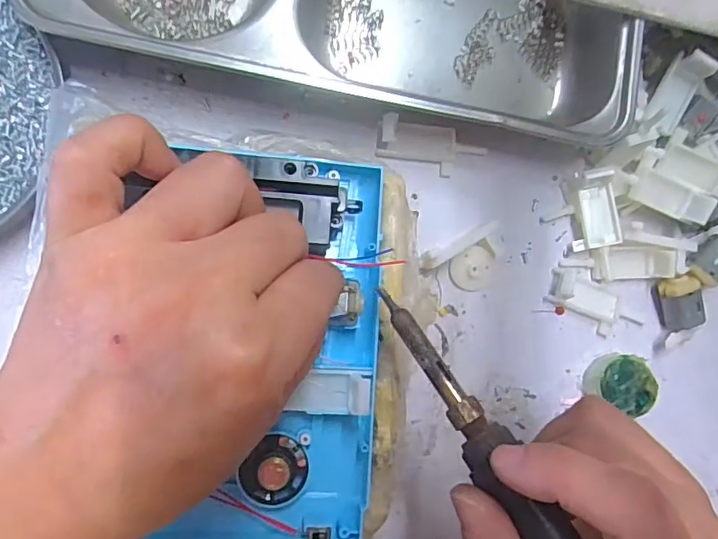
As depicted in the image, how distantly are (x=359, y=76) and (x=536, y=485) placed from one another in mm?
208

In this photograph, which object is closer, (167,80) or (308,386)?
(308,386)

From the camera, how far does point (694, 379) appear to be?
0.967 ft

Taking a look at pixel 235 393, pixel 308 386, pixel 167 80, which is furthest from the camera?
pixel 167 80

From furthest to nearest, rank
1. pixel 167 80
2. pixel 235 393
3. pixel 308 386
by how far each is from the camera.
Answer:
pixel 167 80 > pixel 308 386 > pixel 235 393

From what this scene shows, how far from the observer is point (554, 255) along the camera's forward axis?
0.942 feet

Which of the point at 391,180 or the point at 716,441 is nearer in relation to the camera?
the point at 391,180

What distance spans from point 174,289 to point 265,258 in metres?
0.030

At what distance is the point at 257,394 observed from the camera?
0.455ft

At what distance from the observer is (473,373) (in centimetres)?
27.6

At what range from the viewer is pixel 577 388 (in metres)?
0.282

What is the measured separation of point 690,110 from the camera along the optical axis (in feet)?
0.934

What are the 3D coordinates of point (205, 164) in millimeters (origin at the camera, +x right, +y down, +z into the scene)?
(-46, -31, 160)

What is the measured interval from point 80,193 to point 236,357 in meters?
0.062

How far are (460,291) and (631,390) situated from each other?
0.101 meters

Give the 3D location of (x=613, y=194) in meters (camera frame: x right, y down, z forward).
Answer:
(0.136, -0.040, 0.277)

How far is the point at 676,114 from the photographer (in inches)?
10.92

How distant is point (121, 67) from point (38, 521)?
0.689 ft

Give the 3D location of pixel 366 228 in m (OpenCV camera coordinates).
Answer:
(0.003, -0.018, 0.232)

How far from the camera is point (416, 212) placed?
0.912 feet

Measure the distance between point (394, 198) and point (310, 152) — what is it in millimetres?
44

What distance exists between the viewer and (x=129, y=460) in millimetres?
138

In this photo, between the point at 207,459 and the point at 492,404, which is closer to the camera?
the point at 207,459
